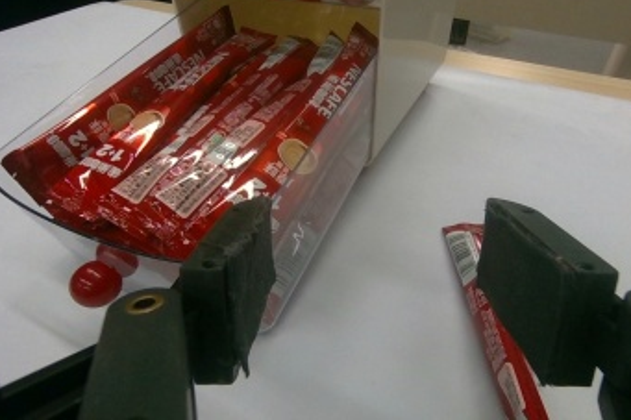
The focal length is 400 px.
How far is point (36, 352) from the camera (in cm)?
16.5
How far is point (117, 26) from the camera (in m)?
0.444
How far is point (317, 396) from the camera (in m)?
0.152
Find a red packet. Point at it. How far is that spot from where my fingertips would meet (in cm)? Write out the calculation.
Where the fingertips would meet: at (371, 221), depth ≈ 11.2 cm
Red packet: at (39, 163), depth ≈ 16.9 cm
Forward = object depth − fingertip depth = 16.9 − 11.2 = 5.7 cm
Right of the fingertips ≈ -13.6 cm
Down from the fingertips ≈ -2.1 cm
Distance = √(forward² + right² + down²) = √(5.7² + (-13.6)² + (-2.1)²) = 14.9 cm
